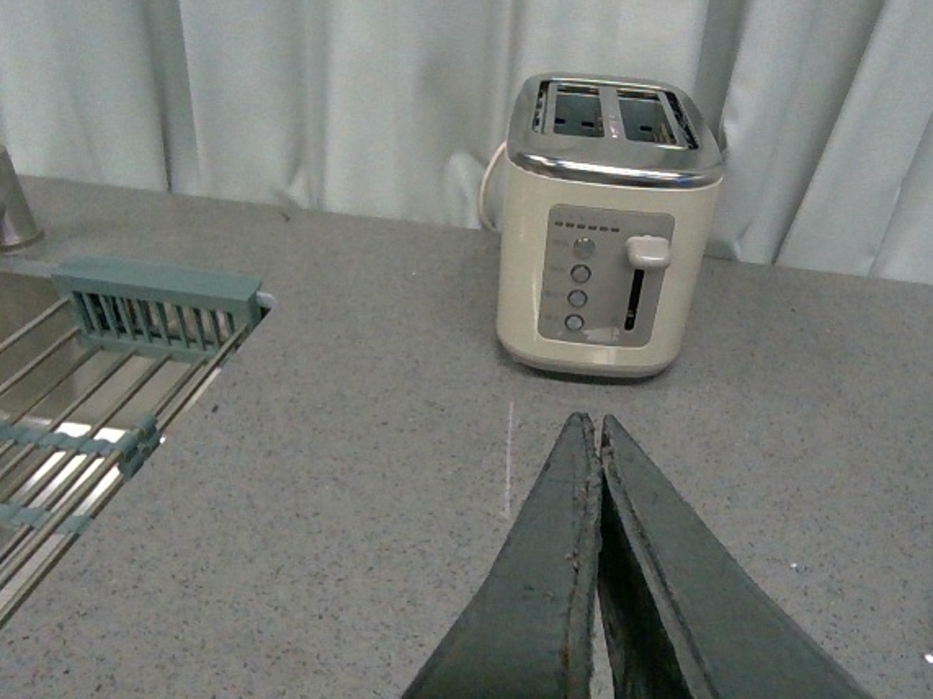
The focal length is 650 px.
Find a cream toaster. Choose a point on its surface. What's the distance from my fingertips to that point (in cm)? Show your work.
Where the fingertips would meet: pixel (579, 454), depth ~ 10.2 cm
Cream toaster: pixel (611, 172), depth ~ 42.0 cm
Forward = object depth - fingertip depth = 42.0 - 10.2 = 31.8 cm
Right of the fingertips ~ 4.9 cm
Down from the fingertips ~ -11.4 cm
Straight-line distance = sqrt(forward**2 + right**2 + down**2) = sqrt(31.8**2 + 4.9**2 + (-11.4)**2) = 34.1 cm
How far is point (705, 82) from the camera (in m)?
0.636
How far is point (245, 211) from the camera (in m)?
0.750
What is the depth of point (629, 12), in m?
0.604
